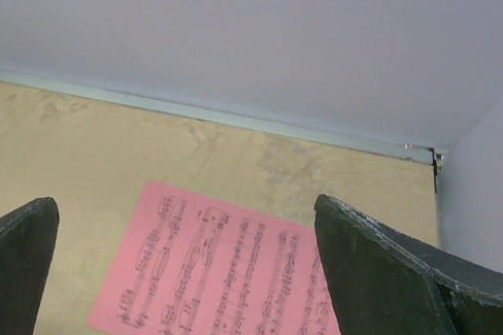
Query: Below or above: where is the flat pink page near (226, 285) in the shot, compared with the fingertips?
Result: below
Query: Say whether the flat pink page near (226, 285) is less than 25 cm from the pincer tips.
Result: no
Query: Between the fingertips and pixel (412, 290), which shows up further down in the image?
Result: pixel (412, 290)
